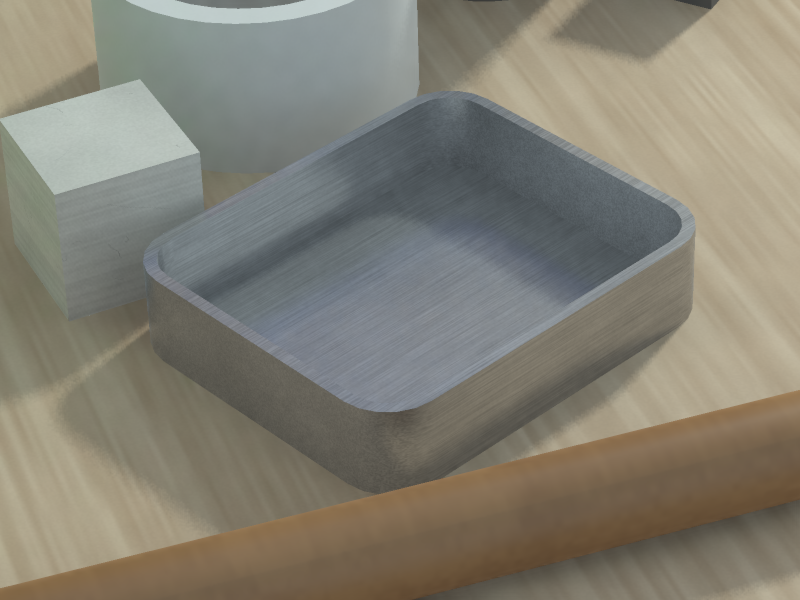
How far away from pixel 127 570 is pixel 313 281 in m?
0.143

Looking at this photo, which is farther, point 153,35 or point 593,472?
point 153,35

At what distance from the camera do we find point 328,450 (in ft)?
2.372

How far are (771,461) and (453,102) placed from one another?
165 mm

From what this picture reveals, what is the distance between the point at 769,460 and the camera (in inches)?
27.34

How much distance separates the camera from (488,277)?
0.784m

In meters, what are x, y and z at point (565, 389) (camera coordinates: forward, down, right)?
(0.745, 0.022, 0.041)

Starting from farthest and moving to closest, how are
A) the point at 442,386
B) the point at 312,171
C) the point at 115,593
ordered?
1. the point at 312,171
2. the point at 442,386
3. the point at 115,593

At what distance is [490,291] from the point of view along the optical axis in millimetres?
779

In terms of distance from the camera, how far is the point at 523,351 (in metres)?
0.725

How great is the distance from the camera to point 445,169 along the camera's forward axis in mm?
825

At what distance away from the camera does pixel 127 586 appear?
25.93 inches

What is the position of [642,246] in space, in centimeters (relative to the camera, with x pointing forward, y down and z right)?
(78.4, -1.4, 6.3)

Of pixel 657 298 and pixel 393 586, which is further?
pixel 657 298

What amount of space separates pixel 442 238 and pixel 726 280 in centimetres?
7.6

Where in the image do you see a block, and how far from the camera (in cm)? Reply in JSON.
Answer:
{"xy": [97, 192], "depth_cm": 76.1}

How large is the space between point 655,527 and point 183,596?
11.1 cm

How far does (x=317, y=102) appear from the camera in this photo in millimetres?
822
